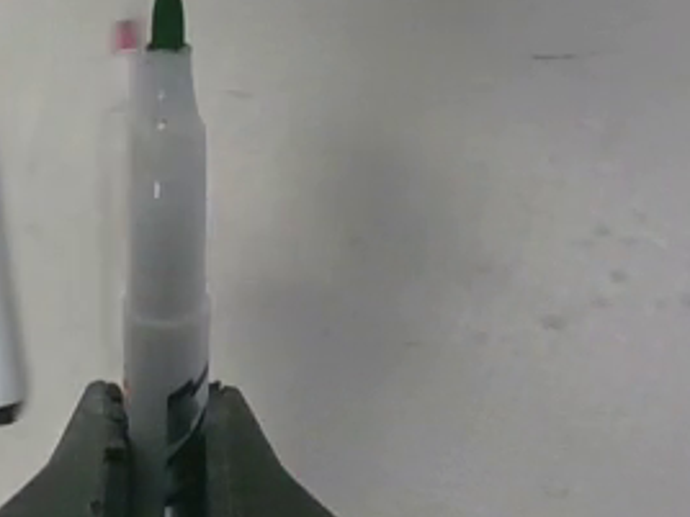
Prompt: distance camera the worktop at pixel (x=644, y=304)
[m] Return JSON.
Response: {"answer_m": 0.217}

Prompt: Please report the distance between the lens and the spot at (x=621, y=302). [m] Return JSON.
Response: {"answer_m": 0.217}

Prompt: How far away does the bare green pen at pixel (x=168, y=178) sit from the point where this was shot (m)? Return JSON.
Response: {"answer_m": 0.115}

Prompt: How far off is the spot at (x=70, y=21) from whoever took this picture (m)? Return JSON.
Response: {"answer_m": 0.215}

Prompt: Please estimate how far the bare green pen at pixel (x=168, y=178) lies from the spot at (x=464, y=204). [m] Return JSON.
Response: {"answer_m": 0.111}

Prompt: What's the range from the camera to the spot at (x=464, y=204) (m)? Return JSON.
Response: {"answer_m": 0.216}

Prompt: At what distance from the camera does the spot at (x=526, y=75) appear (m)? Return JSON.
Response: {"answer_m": 0.213}

